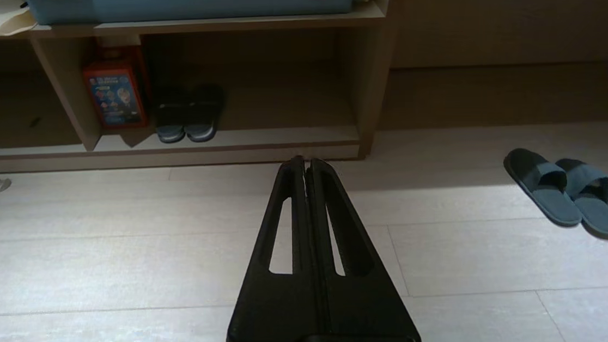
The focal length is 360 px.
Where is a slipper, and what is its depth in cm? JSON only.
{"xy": [536, 173], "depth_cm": 95.8}
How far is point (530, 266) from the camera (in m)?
0.826
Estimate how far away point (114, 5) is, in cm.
75.9
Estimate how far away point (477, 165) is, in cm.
105.7
